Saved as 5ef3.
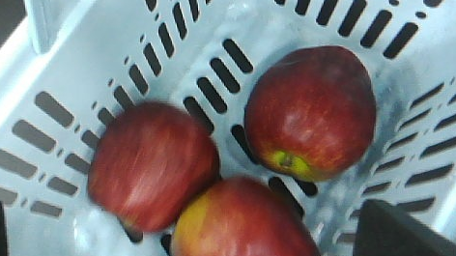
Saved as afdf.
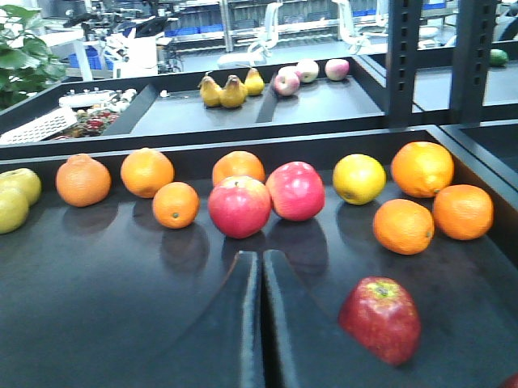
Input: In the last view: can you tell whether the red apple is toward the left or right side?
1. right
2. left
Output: 1.
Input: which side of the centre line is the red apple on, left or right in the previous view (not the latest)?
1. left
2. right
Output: 1.
